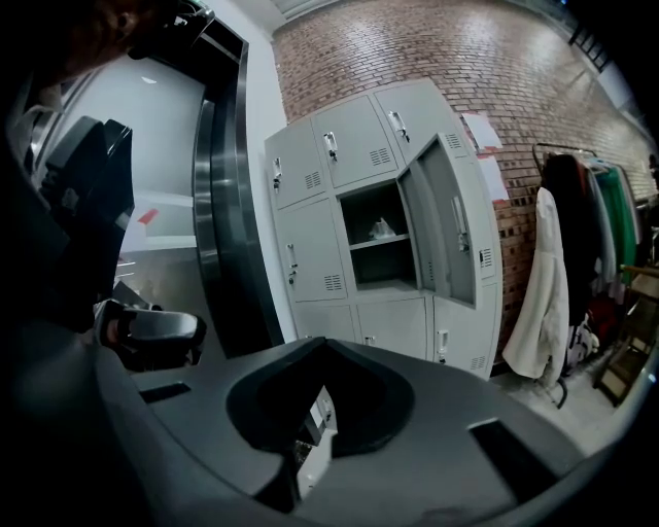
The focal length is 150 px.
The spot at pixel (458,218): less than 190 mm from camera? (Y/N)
N
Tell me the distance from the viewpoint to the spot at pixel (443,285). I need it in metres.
It's about 0.390 m away.
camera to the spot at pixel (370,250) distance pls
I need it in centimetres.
Roughly 96.5 cm.
